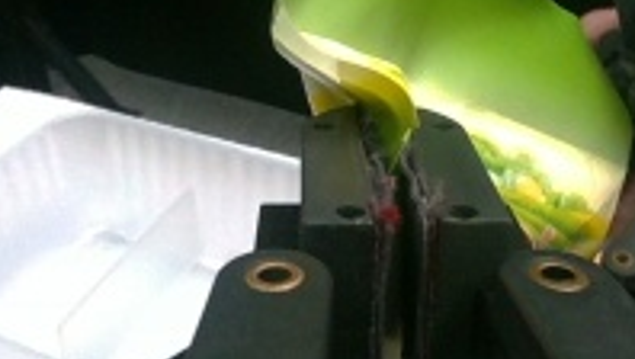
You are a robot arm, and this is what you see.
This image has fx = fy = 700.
Q: Can you measure the surface at (626, 274) to the surface at (296, 274)?
A: I get 5.1 in.
Q: How far apart, point to point, are the surface at (434, 209) and the surface at (104, 65)?
A: Best guess: 73.9 in.
Q: How much distance separates the camera from the surface at (104, 65)?
A: 72.3 in.
Q: whether the surface at (296, 274) is farther from the viewer than the surface at (626, 274)
A: No
Q: From the camera's point of view, which is nearer: the surface at (242, 197) or the surface at (434, 209)?
A: Pretty sure it's the surface at (434, 209).
Q: Please tell me the depth of the surface at (370, 200) as seen from the camera.
A: The surface at (370, 200) sits about 3.3 in away.
